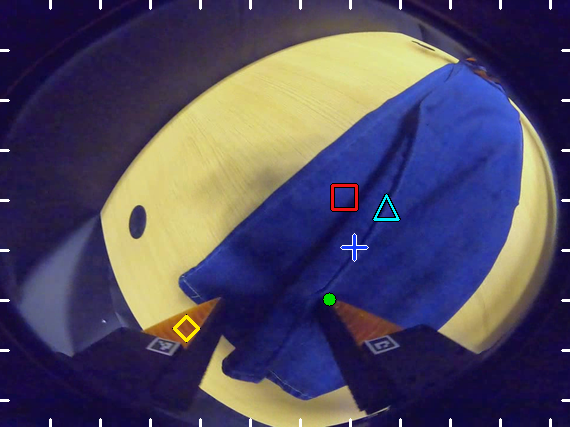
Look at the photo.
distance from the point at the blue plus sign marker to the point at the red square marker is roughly 0.05m
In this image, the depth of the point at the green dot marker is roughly 0.14m.
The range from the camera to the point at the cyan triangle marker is 0.15m.
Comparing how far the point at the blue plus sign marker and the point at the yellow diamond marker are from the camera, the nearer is the point at the yellow diamond marker.
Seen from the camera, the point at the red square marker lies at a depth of 0.16m.
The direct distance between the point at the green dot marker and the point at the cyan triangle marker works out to 0.10m.
